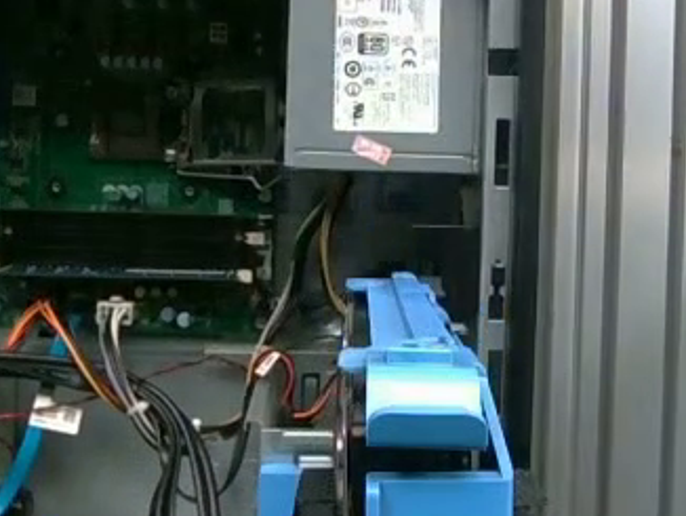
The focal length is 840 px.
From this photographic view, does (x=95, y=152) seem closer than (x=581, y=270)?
Yes

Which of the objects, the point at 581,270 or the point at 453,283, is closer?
the point at 453,283

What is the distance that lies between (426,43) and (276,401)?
0.750ft

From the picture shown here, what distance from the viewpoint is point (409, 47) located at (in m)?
0.333

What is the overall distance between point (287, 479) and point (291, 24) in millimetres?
180

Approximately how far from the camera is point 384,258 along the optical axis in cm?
49.2

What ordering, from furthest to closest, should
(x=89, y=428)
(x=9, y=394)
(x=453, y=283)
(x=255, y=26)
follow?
(x=89, y=428), (x=255, y=26), (x=9, y=394), (x=453, y=283)

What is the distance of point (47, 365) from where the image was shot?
1.414ft

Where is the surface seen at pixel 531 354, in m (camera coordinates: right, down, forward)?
(0.075, 0.038, 0.334)

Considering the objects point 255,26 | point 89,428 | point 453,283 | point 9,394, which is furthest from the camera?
point 89,428

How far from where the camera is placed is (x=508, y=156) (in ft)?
1.083

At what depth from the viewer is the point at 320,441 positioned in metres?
0.339

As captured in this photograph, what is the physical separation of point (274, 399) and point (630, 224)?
0.237 metres

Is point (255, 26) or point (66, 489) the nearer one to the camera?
point (255, 26)

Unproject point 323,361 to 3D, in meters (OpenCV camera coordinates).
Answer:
(-0.011, 0.059, 0.489)

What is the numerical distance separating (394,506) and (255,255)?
351 mm

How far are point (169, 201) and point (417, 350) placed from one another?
35.3 centimetres

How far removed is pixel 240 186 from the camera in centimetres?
47.5

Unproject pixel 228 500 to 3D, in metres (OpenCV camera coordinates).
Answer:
(-0.058, 0.122, 0.436)

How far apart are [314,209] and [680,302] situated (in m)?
0.234

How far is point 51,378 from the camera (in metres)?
0.427

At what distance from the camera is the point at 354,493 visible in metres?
0.126

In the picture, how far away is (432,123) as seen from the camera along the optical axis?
33.6 centimetres
